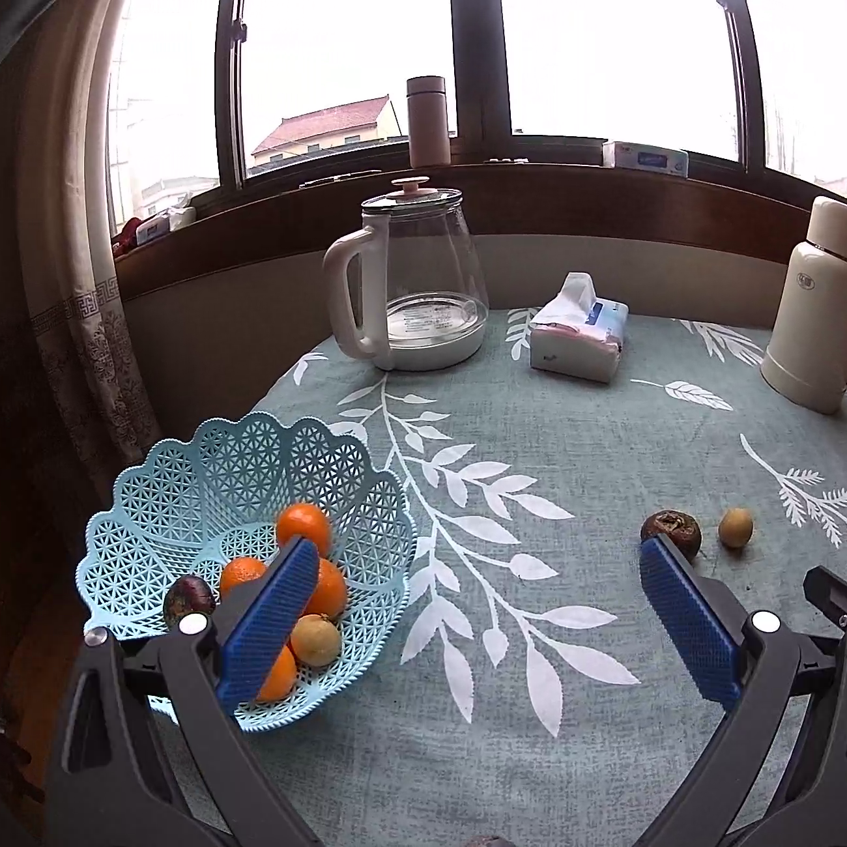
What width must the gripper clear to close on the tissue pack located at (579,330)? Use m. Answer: Around 0.098 m across.
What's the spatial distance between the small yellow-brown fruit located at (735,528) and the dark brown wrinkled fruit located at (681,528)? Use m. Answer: 0.044 m or so.
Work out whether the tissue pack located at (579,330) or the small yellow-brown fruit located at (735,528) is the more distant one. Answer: Farther: the tissue pack
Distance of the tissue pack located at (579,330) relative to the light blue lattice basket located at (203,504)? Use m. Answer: I get 0.373 m.
